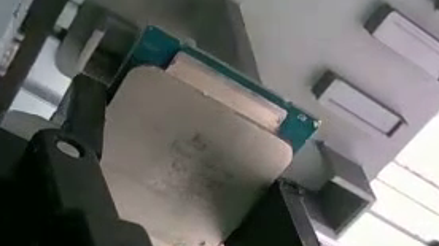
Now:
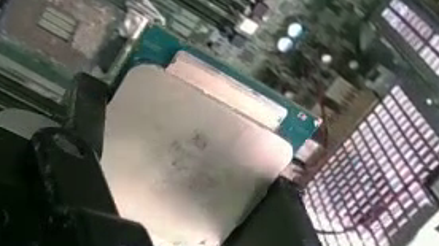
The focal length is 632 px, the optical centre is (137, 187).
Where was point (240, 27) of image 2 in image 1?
out of view
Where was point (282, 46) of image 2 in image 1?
out of view
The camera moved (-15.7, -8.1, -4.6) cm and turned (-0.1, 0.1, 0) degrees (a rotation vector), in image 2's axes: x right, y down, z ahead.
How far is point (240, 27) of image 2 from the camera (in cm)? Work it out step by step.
Same point in image 1: out of view, so can't triangulate
Depth ~ 33.1 cm
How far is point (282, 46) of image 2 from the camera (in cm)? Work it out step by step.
Same point in image 1: out of view, so can't triangulate
Depth ~ 34.5 cm
